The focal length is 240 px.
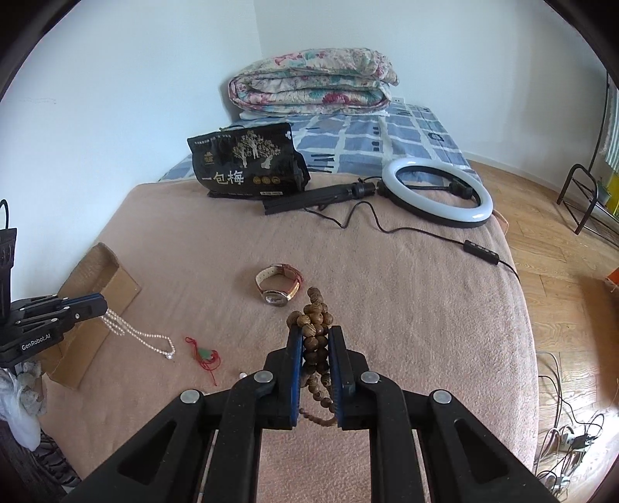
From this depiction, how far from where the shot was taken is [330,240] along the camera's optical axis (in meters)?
0.369

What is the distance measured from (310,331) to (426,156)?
0.685 metres

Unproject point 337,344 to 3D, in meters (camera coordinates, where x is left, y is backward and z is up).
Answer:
(-0.011, -0.096, -0.032)

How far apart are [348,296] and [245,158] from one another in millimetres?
311

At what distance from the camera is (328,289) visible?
0.312 metres

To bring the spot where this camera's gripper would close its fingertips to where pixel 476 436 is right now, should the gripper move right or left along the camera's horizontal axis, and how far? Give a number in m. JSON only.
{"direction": "right", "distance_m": 0.045}

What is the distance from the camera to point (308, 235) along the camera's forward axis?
0.380 m

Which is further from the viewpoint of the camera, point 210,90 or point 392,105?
point 392,105

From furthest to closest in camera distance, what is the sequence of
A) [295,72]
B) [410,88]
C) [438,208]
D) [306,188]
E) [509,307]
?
[410,88] > [295,72] > [306,188] > [438,208] > [509,307]

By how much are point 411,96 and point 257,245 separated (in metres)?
1.383

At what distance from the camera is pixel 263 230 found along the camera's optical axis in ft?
1.308

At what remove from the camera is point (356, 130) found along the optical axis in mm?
732

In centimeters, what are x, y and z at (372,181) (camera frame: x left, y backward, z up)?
(-12.5, -45.5, 17.9)

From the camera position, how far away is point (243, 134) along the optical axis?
35.8cm

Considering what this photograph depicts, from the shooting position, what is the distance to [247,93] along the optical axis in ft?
2.763

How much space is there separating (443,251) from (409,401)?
32.8 cm

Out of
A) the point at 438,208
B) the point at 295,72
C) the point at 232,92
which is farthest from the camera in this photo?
the point at 232,92

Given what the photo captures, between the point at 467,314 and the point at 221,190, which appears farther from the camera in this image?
the point at 221,190

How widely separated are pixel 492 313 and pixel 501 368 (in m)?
0.080

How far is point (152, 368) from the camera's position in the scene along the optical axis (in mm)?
250

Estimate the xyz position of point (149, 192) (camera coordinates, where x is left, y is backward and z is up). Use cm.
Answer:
(47.6, -55.6, 22.6)

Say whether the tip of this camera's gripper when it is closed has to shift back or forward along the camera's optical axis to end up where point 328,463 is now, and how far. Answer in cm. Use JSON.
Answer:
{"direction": "forward", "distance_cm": 4.8}

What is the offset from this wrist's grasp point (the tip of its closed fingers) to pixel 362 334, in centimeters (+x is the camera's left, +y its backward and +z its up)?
(-5.8, -13.6, -4.0)

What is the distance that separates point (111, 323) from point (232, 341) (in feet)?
0.777

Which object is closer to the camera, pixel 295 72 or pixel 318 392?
pixel 318 392

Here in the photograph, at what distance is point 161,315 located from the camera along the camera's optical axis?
0.304 metres

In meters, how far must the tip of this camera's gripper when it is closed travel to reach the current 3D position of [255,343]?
0.165
